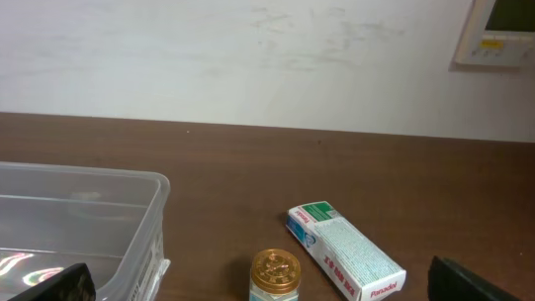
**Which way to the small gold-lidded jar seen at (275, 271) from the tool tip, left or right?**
right

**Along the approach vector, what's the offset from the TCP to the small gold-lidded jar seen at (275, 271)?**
12.0 cm

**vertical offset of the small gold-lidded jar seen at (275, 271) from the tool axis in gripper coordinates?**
down by 10.8 cm

